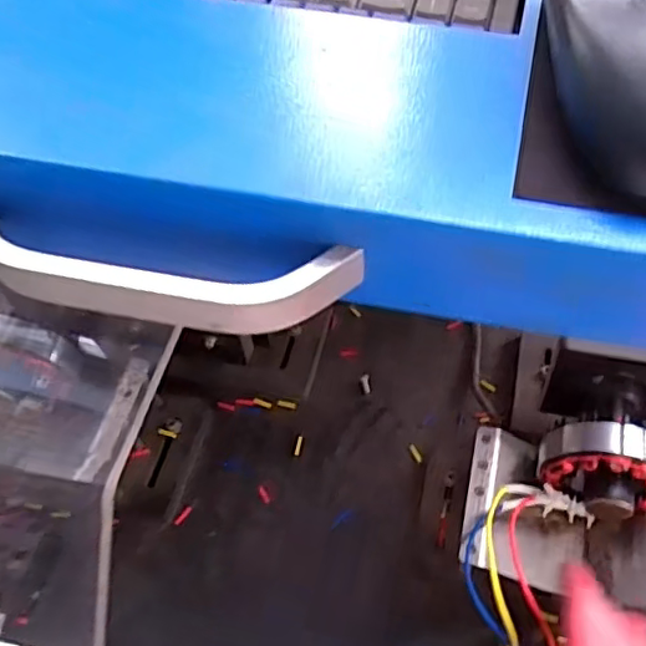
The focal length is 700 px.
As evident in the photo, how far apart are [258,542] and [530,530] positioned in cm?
20.5

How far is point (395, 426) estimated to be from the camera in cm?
57.1

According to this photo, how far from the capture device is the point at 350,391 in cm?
59.5

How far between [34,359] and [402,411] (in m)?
0.279

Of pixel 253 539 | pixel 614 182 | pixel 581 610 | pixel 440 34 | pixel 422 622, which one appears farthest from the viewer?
pixel 253 539

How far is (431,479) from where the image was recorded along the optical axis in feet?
1.739

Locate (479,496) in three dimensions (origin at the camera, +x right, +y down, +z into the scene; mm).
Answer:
(108, 119, 467)

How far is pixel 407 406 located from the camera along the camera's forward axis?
0.580 metres

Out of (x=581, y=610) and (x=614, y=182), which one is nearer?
(x=614, y=182)

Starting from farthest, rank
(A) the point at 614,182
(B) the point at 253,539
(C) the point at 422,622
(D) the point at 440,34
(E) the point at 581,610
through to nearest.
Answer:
(B) the point at 253,539
(C) the point at 422,622
(E) the point at 581,610
(D) the point at 440,34
(A) the point at 614,182

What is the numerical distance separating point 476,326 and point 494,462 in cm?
16.8

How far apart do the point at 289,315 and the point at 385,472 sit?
0.353 meters

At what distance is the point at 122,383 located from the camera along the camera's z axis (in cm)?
54.7

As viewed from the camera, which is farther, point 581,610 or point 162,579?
point 162,579

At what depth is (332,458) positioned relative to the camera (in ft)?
1.845

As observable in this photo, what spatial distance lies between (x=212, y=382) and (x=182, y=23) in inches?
13.47

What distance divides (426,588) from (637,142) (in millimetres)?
379

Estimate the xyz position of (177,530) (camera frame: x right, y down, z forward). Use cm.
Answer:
(-10.9, 15.8, 54.4)

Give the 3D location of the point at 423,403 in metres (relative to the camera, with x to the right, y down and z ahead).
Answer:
(0.085, 0.068, 0.579)

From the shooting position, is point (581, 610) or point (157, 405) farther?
point (157, 405)

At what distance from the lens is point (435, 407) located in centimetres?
57.5

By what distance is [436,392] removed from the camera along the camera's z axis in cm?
58.3

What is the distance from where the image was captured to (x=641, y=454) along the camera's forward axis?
42.0 centimetres
